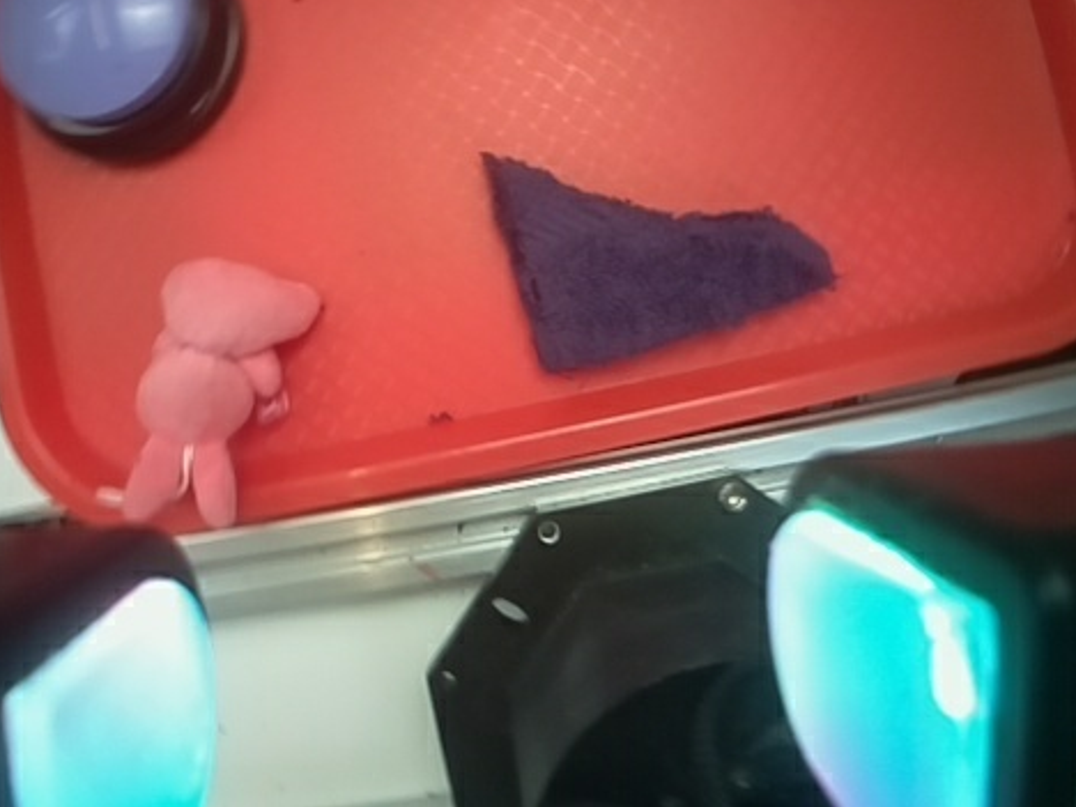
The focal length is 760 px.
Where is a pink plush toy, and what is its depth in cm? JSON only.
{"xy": [205, 380], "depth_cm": 23.9}
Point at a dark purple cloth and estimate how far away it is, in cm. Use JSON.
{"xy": [649, 267], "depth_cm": 24.9}
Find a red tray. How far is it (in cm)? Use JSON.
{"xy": [1044, 88], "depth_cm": 26.2}
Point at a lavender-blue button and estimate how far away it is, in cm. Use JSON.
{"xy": [102, 19], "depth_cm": 23.9}
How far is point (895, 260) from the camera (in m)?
0.260
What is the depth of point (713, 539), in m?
0.248
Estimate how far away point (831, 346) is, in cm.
25.8
